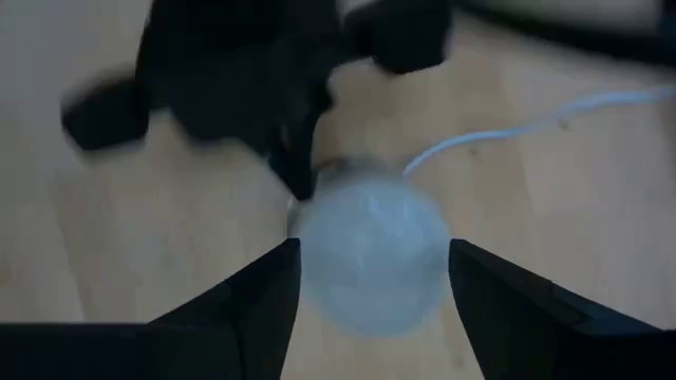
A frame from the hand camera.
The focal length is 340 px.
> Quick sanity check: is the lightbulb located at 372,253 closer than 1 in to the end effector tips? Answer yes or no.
yes
